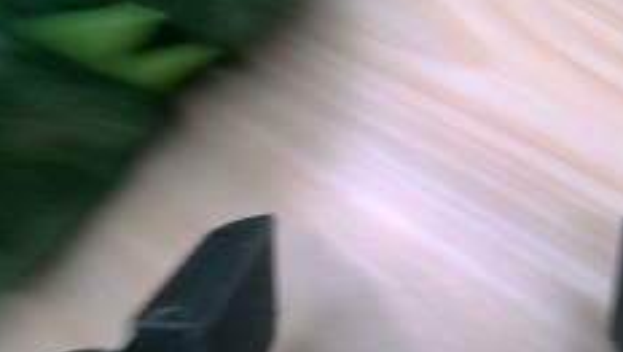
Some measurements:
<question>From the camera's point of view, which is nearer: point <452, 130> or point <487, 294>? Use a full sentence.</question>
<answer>When point <452, 130> and point <487, 294> are compared by distance to the camera, the closer is point <487, 294>.</answer>
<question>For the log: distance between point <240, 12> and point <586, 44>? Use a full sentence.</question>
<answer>The segment joining point <240, 12> and point <586, 44> has a length of 85 mm.</answer>
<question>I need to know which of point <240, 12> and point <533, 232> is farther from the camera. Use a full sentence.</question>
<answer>For point <240, 12> versus point <533, 232>, the deeper object is point <240, 12>.</answer>
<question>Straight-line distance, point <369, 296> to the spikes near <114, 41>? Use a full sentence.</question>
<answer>The spikes near <114, 41> lies at a distance from point <369, 296> of about 71 mm.</answer>
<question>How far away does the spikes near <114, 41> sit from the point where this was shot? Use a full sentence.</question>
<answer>The spikes near <114, 41> lies at roughly 122 mm from the camera.</answer>
